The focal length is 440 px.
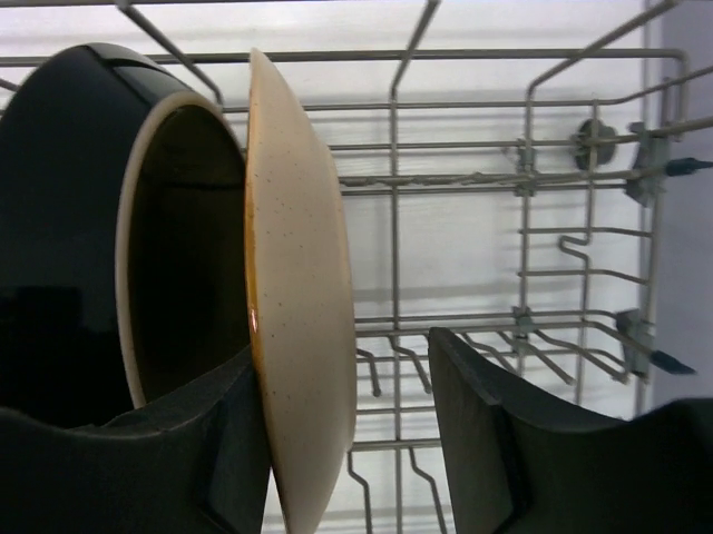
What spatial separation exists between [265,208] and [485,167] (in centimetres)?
25.3

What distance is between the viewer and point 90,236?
107 mm

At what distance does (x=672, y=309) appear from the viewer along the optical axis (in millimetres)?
335

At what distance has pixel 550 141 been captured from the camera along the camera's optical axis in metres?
0.313

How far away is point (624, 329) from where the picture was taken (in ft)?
0.922

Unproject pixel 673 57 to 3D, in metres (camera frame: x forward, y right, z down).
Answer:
(0.306, 0.220, -0.150)

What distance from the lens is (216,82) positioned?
29.9cm

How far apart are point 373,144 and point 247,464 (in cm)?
25.6

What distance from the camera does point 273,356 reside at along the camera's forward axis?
0.106 meters

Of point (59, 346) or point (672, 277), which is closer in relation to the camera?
point (59, 346)

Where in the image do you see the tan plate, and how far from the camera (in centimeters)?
(301, 302), 11.9 centimeters

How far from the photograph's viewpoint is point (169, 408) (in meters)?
0.081

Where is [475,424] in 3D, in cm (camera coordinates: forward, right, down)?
(9.2, 2.4, 3.3)

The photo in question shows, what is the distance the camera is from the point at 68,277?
106mm

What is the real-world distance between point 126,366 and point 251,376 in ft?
0.111

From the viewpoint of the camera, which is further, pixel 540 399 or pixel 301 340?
pixel 301 340

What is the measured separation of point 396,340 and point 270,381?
233 millimetres

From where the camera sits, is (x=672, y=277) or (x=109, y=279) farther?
(x=672, y=277)

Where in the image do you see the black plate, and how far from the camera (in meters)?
(67, 221), 0.106 meters
